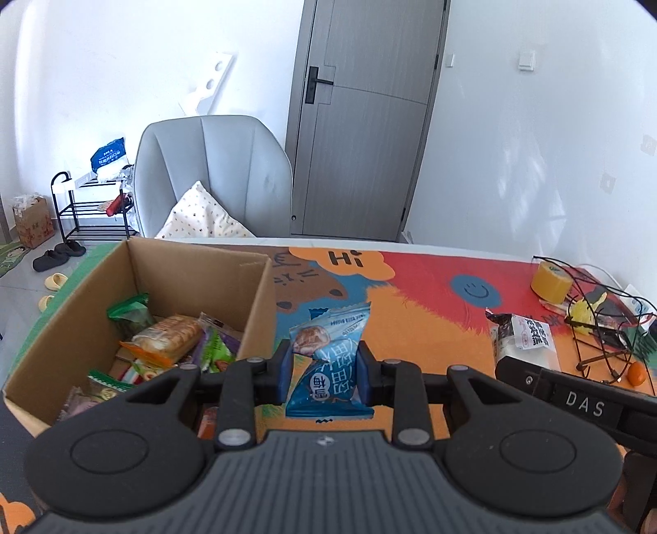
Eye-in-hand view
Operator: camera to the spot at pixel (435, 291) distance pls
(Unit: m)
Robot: Maybe 0.434 m.
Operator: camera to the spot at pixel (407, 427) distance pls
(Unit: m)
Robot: Maybe 0.064 m.
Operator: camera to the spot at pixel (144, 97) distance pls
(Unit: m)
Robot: Maybe 1.374 m.
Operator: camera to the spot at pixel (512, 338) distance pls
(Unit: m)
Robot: Maybe 0.185 m.
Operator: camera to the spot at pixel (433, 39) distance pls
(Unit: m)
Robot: Maybe 1.373 m.
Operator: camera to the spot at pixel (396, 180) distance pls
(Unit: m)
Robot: Maybe 1.911 m.
